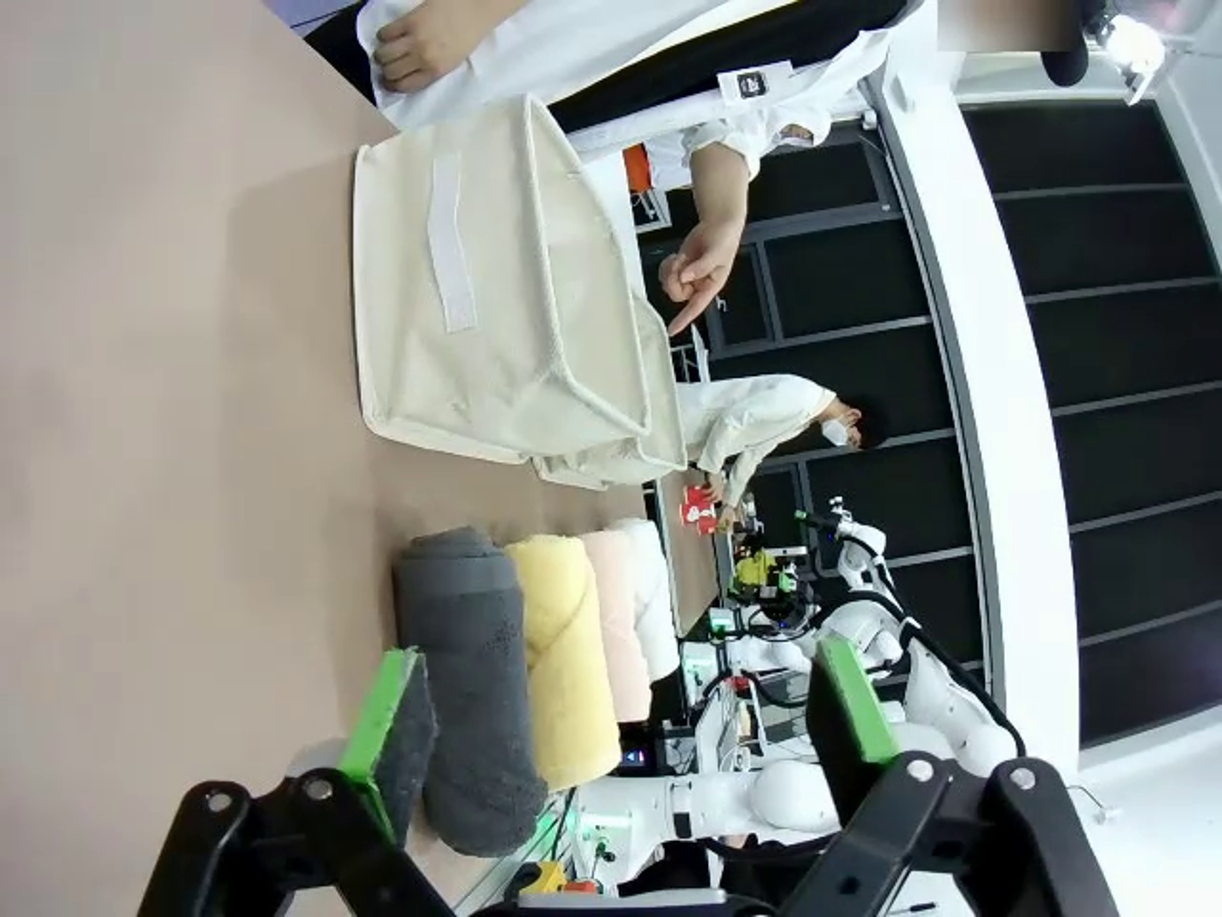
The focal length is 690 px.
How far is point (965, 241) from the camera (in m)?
3.978
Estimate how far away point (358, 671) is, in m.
0.370
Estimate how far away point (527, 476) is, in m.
0.701
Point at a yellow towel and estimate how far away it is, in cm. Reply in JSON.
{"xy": [575, 726], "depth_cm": 55.5}
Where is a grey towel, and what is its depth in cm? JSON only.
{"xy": [455, 581], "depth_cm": 39.8}
